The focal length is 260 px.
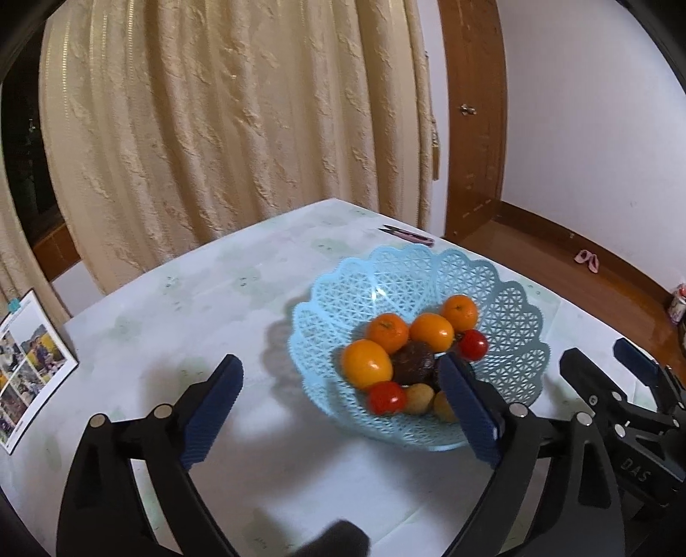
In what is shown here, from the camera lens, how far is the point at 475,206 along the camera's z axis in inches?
67.97

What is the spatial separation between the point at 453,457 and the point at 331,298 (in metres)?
0.180

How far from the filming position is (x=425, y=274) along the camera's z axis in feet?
0.914

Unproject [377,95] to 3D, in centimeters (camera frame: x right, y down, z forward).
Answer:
(12.3, -62.3, 70.9)

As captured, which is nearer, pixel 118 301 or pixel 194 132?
pixel 118 301

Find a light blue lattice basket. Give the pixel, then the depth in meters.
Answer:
[510,300], 0.215 meters

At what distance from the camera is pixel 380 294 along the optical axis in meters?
0.278

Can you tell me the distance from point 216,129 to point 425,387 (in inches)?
27.75

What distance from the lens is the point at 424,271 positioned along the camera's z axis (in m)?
0.279

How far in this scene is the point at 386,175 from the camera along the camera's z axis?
2.857 ft

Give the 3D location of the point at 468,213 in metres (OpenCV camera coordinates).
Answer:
(0.920, -0.497, 1.690)

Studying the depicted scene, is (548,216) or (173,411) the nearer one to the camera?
(173,411)

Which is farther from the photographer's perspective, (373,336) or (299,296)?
(299,296)

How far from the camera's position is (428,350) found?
19.5 cm

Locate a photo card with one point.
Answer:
(30,364)

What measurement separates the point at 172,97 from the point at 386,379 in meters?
0.613

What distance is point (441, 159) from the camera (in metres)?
1.225

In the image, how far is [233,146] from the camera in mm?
563

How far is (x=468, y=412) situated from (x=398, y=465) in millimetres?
119
